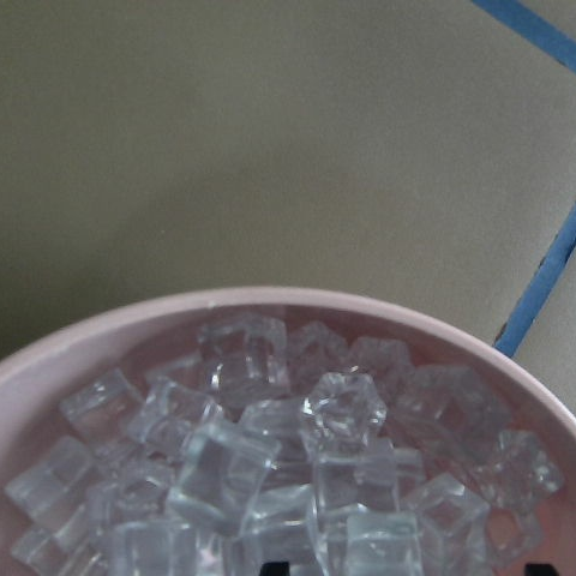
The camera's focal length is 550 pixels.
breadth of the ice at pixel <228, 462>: 22 millimeters
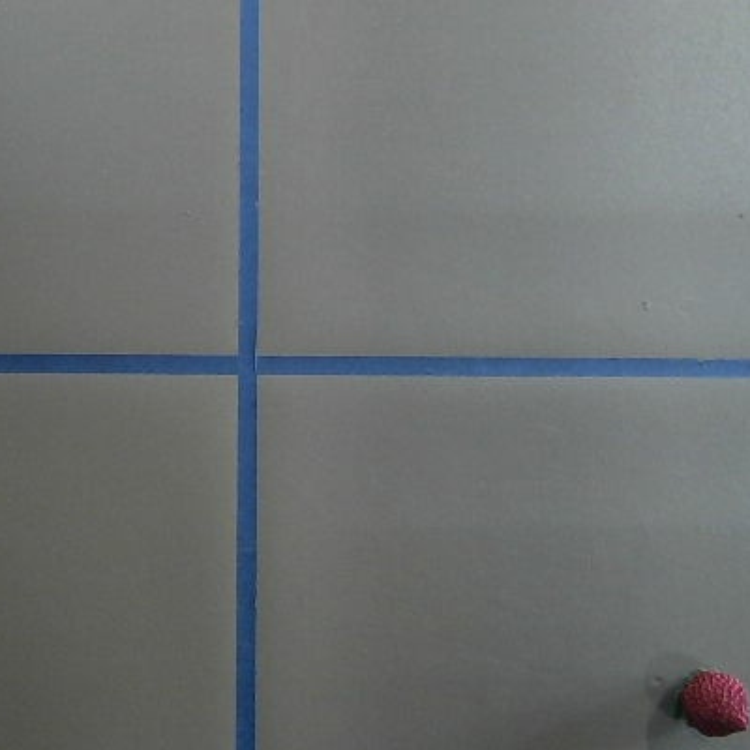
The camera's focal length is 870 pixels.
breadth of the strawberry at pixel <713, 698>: 31 millimeters
